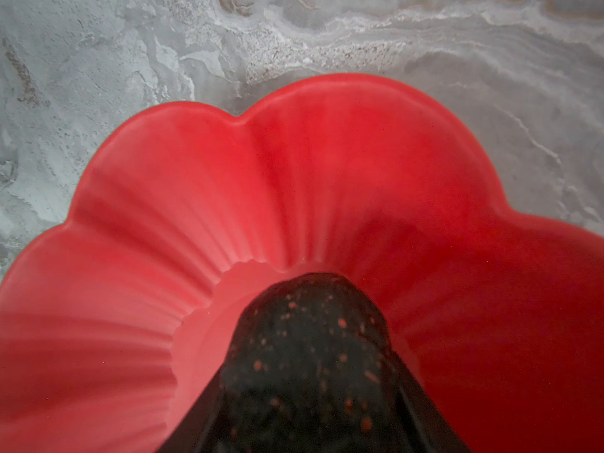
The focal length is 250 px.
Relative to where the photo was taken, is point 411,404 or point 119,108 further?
point 119,108

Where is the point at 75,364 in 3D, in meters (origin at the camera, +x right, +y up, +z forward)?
(-0.111, -0.064, 0.129)

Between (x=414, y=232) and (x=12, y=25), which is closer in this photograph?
(x=414, y=232)

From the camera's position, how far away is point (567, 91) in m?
0.104

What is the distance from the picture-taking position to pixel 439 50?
0.396 feet

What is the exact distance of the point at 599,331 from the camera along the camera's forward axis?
6.3 centimetres

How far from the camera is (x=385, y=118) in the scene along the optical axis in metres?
0.077

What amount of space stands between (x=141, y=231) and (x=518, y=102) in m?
0.181

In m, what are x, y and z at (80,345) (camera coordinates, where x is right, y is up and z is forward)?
(-0.111, -0.056, 0.130)

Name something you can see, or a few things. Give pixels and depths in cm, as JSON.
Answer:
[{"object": "red petalled fruit bowl", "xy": [315, 176], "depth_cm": 10.0}]

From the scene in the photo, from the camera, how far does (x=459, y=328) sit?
92mm

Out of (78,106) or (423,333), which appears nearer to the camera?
(423,333)

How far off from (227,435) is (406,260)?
0.077m

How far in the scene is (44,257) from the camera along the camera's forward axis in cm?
11.6

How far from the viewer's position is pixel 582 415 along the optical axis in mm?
69

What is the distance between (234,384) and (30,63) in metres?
0.303

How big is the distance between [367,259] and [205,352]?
99 mm

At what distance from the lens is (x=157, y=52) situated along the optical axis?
0.173m
